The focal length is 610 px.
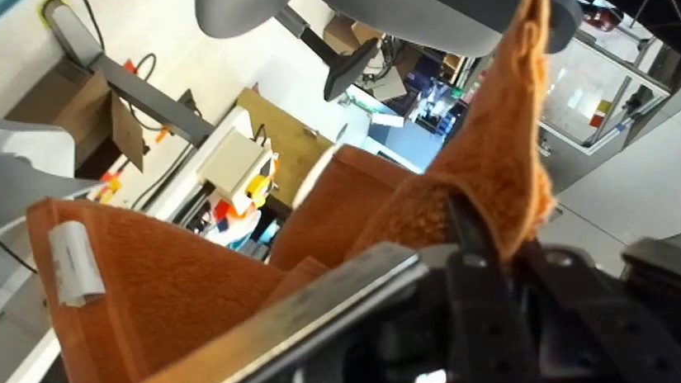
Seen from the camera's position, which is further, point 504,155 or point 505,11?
point 505,11

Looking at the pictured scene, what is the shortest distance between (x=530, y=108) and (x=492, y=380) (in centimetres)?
8.1

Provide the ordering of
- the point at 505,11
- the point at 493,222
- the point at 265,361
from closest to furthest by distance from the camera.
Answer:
1. the point at 265,361
2. the point at 493,222
3. the point at 505,11

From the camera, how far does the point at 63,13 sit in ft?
4.42

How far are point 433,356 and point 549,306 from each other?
0.083ft

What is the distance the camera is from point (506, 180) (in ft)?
0.47

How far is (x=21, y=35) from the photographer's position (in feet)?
4.33

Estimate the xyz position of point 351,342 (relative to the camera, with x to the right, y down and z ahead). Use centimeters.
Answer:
(0.2, 2.6, 10.4)

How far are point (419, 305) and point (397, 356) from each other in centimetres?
1.1

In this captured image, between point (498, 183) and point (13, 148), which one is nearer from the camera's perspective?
point (498, 183)

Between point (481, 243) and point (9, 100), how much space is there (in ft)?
4.94

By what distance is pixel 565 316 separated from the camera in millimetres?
104

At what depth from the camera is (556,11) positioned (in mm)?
384

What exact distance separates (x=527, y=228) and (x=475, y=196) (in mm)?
15

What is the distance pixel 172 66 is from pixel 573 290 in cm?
198.2

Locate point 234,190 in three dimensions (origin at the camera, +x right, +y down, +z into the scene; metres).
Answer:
(-0.229, -0.004, 1.352)

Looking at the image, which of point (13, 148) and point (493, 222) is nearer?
point (493, 222)

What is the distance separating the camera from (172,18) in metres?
1.79

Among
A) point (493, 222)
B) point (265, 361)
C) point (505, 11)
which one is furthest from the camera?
point (505, 11)

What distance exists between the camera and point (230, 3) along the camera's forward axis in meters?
1.26

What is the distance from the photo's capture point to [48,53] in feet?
4.69

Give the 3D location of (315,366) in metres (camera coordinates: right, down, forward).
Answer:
(-0.004, 0.028, 0.098)

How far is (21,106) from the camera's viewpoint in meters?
1.44
